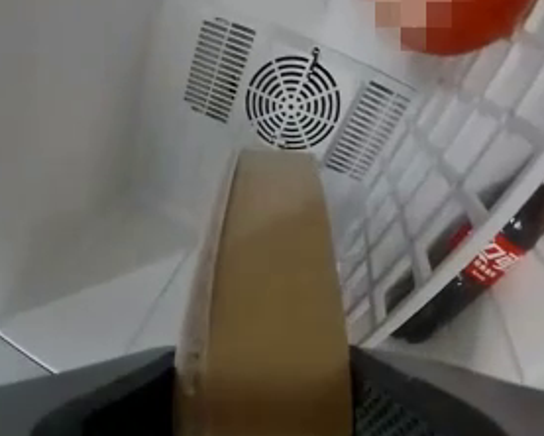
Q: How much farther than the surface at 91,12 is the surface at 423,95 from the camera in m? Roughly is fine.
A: 0.05
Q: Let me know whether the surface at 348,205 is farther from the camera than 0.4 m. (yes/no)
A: no
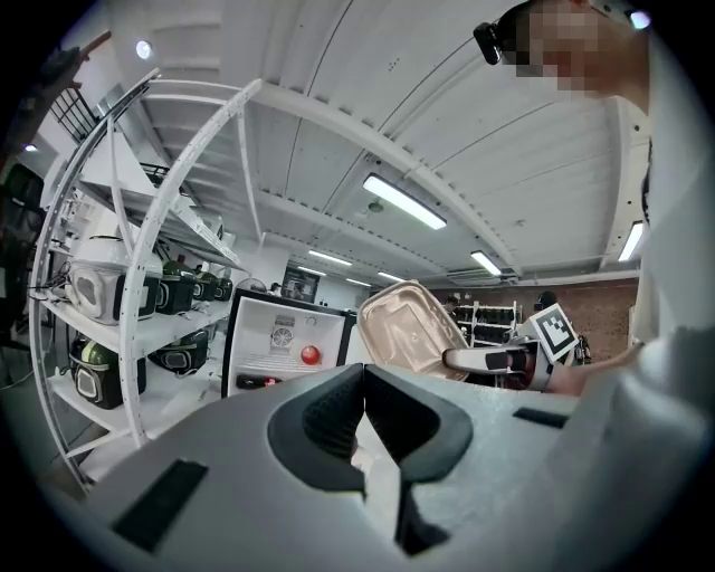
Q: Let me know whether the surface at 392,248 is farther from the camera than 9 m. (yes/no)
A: no
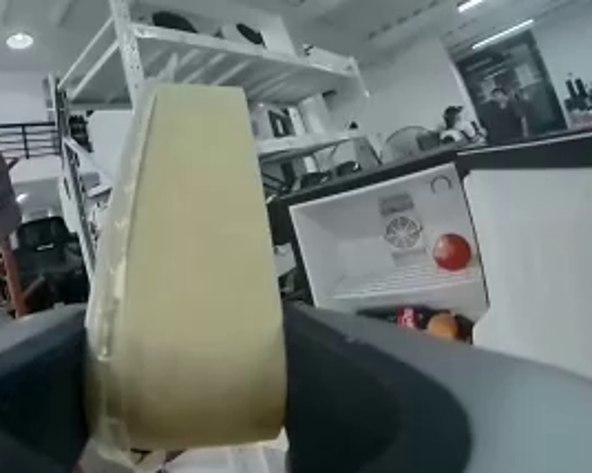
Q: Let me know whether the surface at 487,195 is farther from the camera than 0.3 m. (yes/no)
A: yes
